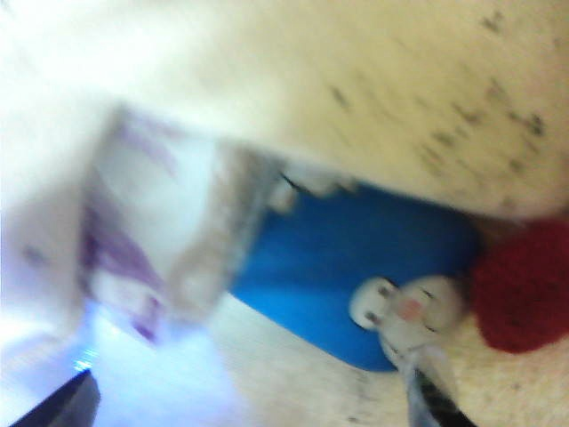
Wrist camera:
I'm wondering how far the surface at (244, 350) is from the surface at (556, 375). [inches] Number only. -> 4.8
Where along the depth axis is the surface at (231, 352), counting from the camera in inches? Number only. -> 6.5
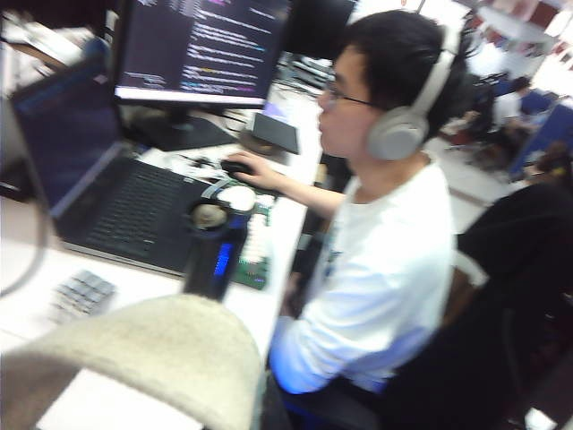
I'm wondering how far the monitor at (201, 49) is from the surface at (108, 227). [inches] Number only. -> 23.4
Where along the depth axis is the monitor at (201, 49), counting from the camera in inches? Number only. -> 43.8
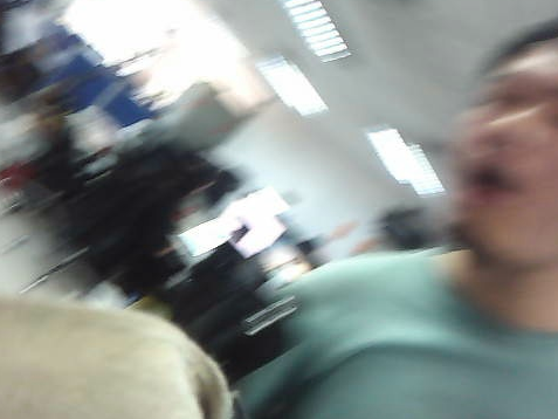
I'm wondering how far the surface at (426, 68) is from the surface at (180, 190). [inches] Number only. -> 78.1
Where along the depth axis is the surface at (384, 80), counting from the camera in inches? Number only. -> 181.8
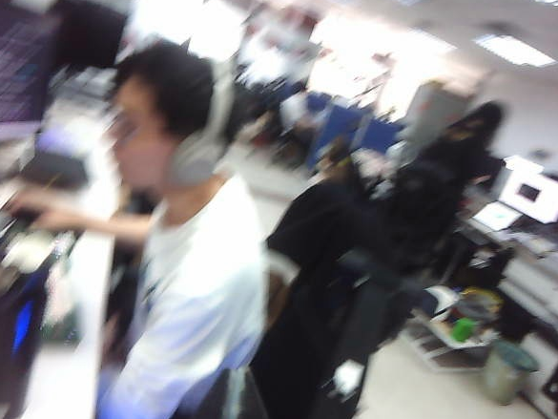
I'm wondering how far the surface at (173, 245) is from the white shirt at (195, 260). [inches] Number only. -> 3.3
Where along the depth axis is the surface at (406, 210), counting from the camera in inches? Number only. -> 140.3
